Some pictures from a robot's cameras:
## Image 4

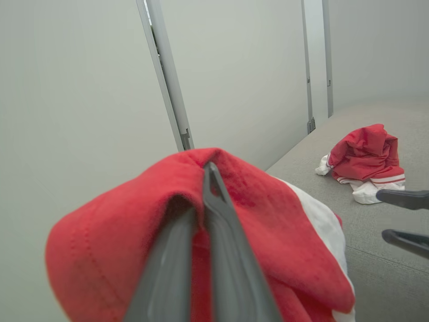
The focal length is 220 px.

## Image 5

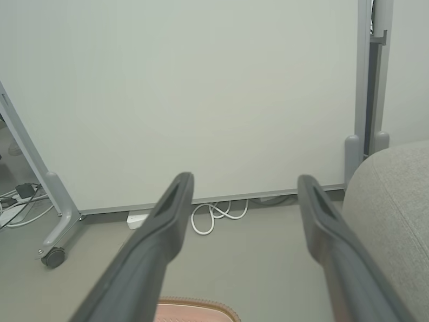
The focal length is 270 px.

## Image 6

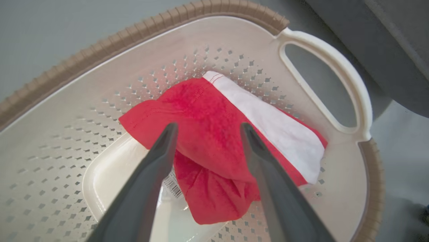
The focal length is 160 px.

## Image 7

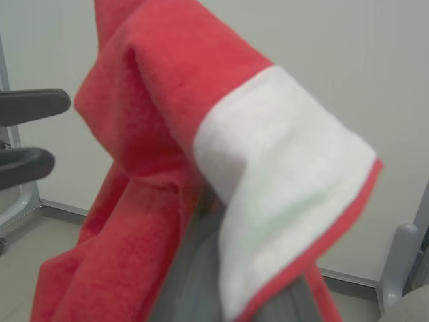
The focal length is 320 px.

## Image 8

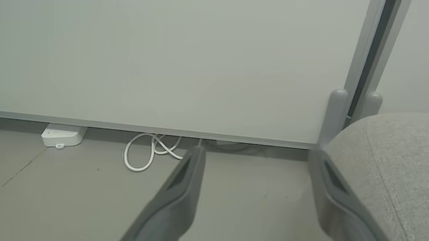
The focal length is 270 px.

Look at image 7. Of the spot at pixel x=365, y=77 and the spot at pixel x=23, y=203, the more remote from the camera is the spot at pixel x=23, y=203.
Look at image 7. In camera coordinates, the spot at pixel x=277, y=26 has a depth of 21.7 in.
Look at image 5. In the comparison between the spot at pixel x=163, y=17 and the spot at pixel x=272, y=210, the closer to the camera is the spot at pixel x=163, y=17.
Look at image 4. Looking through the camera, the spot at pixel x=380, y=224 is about 15.4 in away.
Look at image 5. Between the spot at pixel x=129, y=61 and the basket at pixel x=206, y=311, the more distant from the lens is the spot at pixel x=129, y=61.
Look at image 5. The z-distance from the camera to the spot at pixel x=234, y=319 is 16.5 in.
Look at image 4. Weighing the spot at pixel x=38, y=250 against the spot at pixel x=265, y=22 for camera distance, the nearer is the spot at pixel x=38, y=250.
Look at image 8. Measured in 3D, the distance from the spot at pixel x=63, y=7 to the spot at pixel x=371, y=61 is 25.6 in.
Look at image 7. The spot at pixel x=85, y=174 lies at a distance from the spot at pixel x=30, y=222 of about 11.1 in.
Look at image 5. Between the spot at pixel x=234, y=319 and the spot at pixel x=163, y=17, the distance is 25.9 in.
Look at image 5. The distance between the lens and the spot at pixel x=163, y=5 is 25.0 in.
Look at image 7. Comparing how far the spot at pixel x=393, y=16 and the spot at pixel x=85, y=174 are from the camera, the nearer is the spot at pixel x=393, y=16.
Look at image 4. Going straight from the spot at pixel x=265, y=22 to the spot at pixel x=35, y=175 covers 44.4 in.
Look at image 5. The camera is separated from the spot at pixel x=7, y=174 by 67.9 in.
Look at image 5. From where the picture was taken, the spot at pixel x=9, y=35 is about 28.9 in away.
